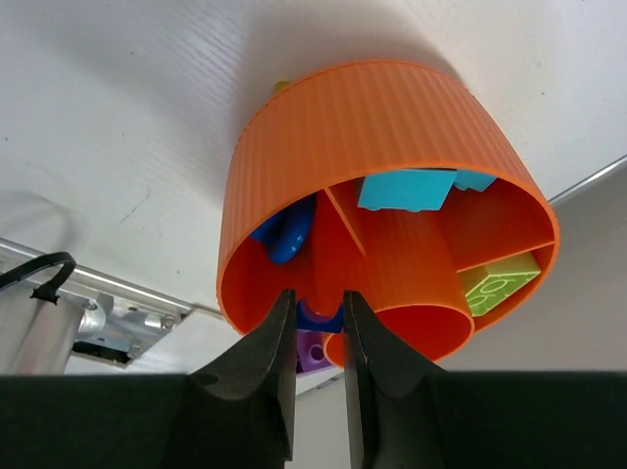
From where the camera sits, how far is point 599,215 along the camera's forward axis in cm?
32.1

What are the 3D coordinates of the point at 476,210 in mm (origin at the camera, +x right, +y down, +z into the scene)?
(75, -11, 190)

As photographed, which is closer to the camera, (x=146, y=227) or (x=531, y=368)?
(x=146, y=227)

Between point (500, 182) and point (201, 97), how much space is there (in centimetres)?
14.9

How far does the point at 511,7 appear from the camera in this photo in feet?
0.612

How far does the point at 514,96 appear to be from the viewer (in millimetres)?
222

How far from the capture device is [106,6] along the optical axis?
175 mm

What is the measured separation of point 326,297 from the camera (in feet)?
0.557

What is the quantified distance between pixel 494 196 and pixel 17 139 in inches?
9.44

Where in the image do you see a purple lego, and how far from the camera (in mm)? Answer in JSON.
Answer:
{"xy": [312, 351], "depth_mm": 208}

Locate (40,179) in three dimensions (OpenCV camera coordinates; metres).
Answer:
(-0.154, -0.031, 0.240)

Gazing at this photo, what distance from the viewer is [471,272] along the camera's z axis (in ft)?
0.609

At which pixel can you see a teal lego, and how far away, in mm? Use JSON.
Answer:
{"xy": [406, 189], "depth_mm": 143}

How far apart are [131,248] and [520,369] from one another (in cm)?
31.1

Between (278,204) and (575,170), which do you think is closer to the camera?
(278,204)

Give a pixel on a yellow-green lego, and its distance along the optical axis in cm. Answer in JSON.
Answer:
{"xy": [498, 285], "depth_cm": 19.7}

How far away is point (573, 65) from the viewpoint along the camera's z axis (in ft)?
0.691

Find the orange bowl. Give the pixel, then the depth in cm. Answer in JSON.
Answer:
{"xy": [342, 133], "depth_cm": 14.6}

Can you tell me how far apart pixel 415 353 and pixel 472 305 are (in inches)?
5.62

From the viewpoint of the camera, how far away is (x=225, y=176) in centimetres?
24.9

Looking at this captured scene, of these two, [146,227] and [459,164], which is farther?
[146,227]

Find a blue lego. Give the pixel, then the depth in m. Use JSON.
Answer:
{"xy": [289, 234], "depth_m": 0.203}
